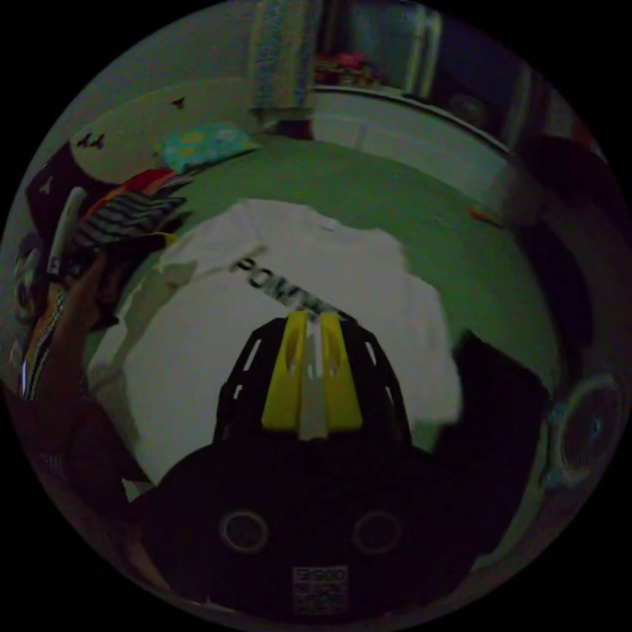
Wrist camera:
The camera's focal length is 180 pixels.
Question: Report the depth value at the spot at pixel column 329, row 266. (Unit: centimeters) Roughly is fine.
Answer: It's about 35 centimeters away.

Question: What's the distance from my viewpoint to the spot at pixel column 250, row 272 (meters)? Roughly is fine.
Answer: I'd say 0.33 meters.

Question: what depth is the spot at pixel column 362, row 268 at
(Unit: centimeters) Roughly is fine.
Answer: Roughly 35 centimeters from the viewpoint.

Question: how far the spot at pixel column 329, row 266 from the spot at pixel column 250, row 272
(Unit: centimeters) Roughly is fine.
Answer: 15 centimeters

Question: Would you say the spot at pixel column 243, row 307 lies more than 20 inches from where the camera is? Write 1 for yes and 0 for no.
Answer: 0

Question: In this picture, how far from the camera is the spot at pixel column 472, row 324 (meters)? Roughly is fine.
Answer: That's 0.30 meters.

